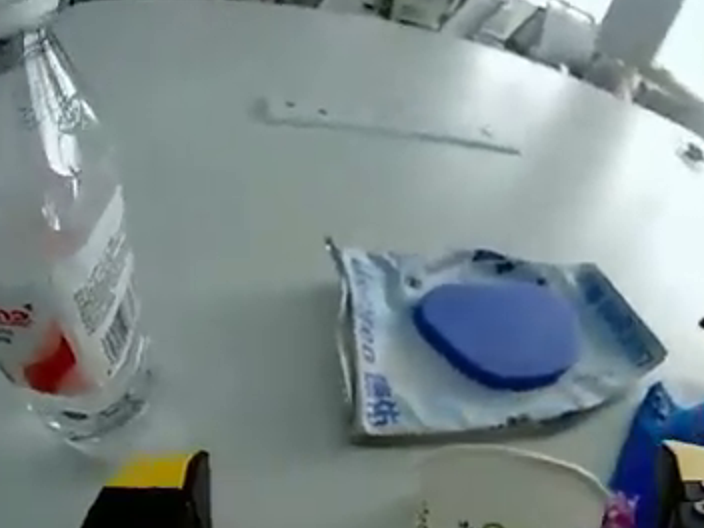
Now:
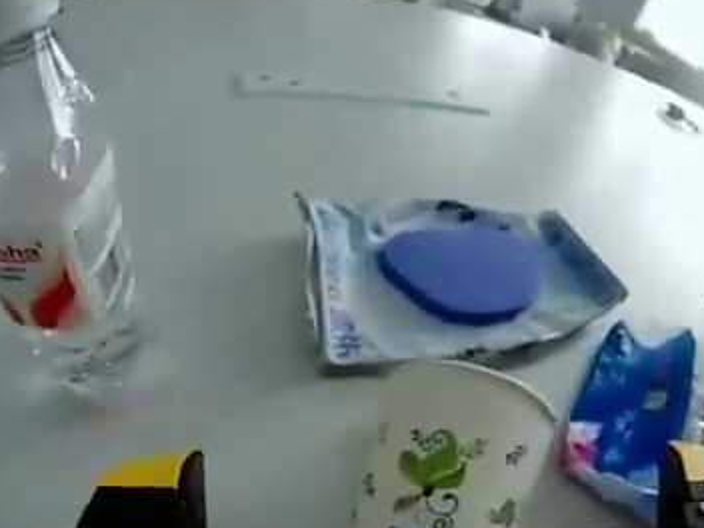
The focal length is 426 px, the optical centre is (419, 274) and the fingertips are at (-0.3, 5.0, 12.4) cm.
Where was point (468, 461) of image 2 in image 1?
out of view
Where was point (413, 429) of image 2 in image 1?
[461, 521]
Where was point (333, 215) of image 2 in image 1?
[367, 265]
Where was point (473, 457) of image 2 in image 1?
out of view
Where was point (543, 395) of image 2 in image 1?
[593, 473]
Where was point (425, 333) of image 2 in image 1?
[465, 399]
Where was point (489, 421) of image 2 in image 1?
[540, 509]
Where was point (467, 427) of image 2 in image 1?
[518, 518]
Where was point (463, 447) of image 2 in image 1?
out of view
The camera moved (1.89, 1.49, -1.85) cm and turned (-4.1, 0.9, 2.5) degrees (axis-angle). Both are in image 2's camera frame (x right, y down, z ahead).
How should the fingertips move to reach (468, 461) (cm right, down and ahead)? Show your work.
Match in image 1: out of view, so can't triangulate
Depth by eye ~ 12.9 cm
Right of the camera ~ 1.6 cm
Down from the camera ~ 6.1 cm
From the fingertips = (right, down, depth) - fingertips = (1.6, 6.1, 12.9) - (-0.3, 5.0, 12.4) = (1.9, 1.1, 0.5) cm
Between the fingers? maybe
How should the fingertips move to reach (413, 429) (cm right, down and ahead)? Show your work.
Match in image 1: (461, 521)
Lens distortion: too large to triangulate
Depth by eye ~ 13.6 cm
Right of the camera ~ -0.2 cm
Down from the camera ~ 5.2 cm
From the fingertips = (right, down, depth) - fingertips = (-0.2, 5.2, 13.6) - (-0.3, 5.0, 12.4) = (0.1, 0.2, 1.2) cm
Between the fingers? maybe
